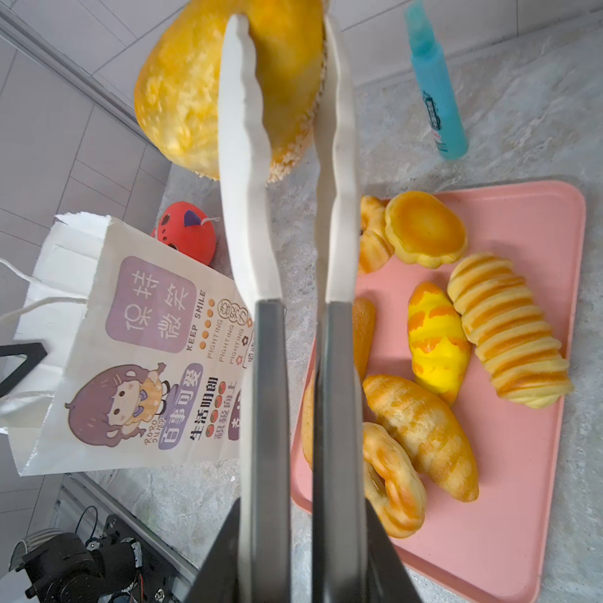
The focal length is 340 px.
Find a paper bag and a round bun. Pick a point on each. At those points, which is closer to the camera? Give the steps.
Paper bag: pixel (147, 361), depth ≈ 32.6 cm
Round bun: pixel (177, 84), depth ≈ 11.1 cm
Compare the depths: 11.1 < 32.6
Closer to the camera: round bun
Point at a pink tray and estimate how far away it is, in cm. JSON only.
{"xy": [476, 547], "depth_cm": 31.5}
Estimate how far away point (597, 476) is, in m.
0.283
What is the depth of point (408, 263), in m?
0.384
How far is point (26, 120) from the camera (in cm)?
64.1
